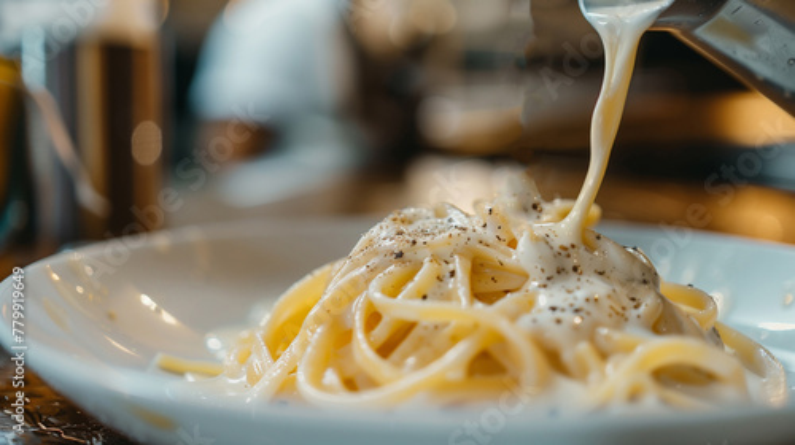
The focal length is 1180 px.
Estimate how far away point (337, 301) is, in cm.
31.9
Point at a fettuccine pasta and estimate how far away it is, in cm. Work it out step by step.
Pixel: (496, 318)
Edge pixels: (248, 332), (778, 366)
Size in the image = √((778 − 248)² + (366 − 332)²) = 531 px
Actual size ≈ 13.5 cm
Depth = focal length × actual size / size in the image = 1180 × 13.5 / 531 = 30.0 cm
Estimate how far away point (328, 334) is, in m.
0.309
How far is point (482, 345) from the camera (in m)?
0.289
